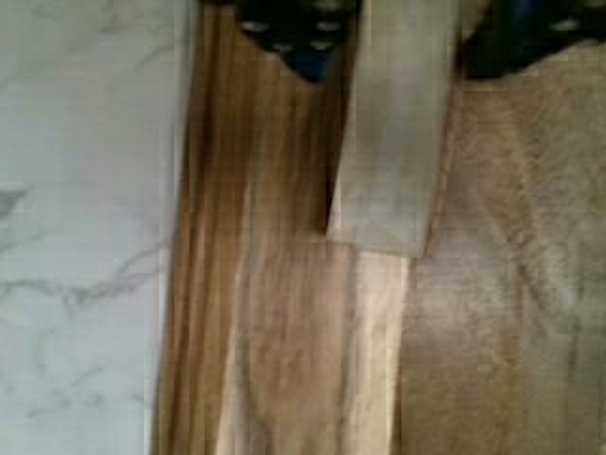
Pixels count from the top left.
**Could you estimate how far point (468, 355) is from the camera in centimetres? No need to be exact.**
approximately 22 centimetres

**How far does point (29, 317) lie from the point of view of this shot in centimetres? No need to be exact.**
approximately 25 centimetres

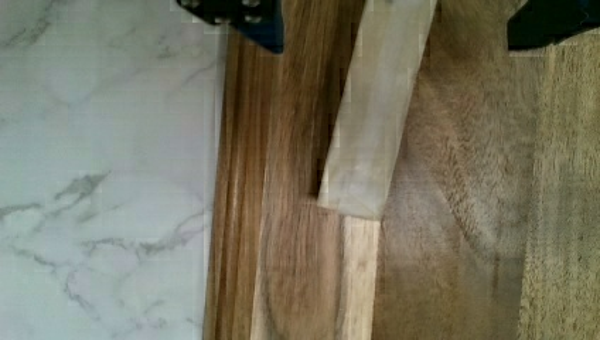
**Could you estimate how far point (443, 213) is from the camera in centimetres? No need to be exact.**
approximately 23 centimetres

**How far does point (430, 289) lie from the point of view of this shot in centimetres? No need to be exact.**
approximately 23 centimetres

